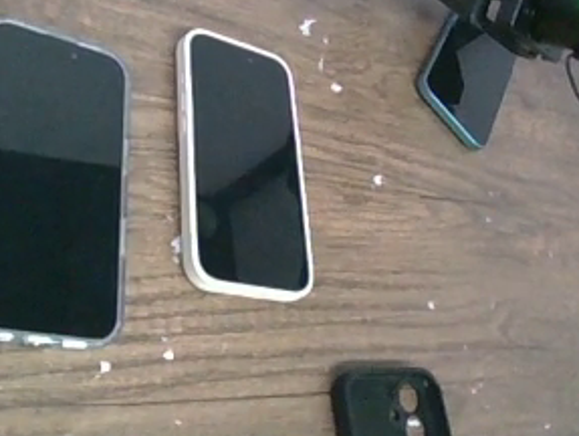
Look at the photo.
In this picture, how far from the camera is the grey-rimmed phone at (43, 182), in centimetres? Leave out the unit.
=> 35
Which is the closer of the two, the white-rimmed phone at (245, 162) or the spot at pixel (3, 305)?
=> spot at pixel (3, 305)
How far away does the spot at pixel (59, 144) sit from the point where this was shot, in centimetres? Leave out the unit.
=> 36
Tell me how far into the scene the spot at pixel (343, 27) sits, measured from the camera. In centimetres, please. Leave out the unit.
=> 55
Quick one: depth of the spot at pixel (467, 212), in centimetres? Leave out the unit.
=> 56
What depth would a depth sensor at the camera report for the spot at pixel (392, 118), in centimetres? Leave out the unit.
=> 54
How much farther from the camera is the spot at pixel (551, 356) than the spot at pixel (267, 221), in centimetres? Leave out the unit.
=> 14
